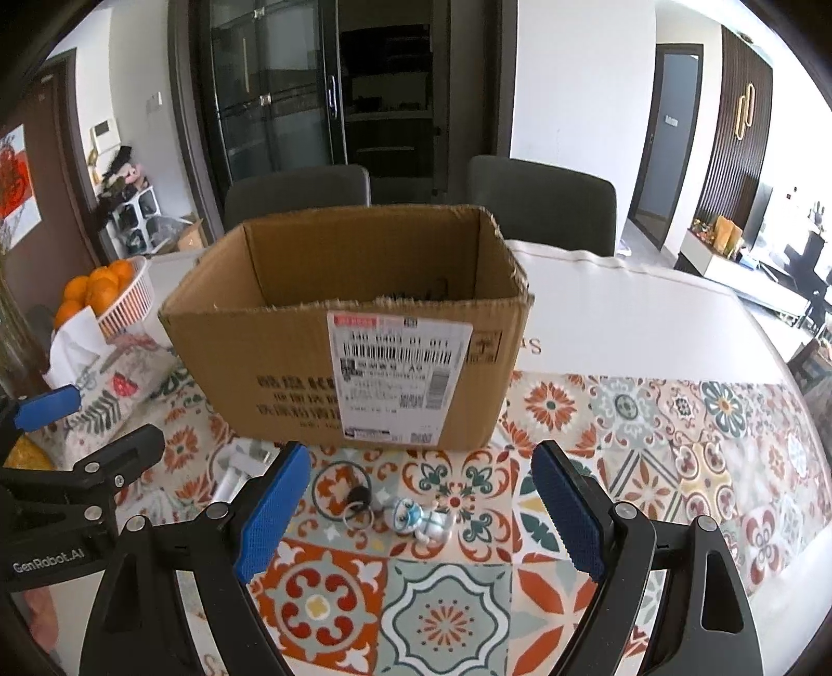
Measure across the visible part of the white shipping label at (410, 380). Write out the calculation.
Real size ≈ 7.4 cm
Edge pixels: (334, 374), (455, 384)
Size in the image = √((455 - 334)² + (384 - 374)²) = 121 px
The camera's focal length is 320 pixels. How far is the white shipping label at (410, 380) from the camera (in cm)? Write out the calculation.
Distance from the camera = focal length × real size / size in the image = 320 × 7.4 / 121 = 19.6 cm
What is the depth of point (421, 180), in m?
2.836
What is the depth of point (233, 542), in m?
0.060
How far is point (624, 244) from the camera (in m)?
1.605
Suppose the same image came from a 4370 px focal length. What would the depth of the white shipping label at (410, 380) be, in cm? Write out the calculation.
Distance from the camera = focal length × real size / size in the image = 4370 × 7.4 / 121 = 267.3 cm
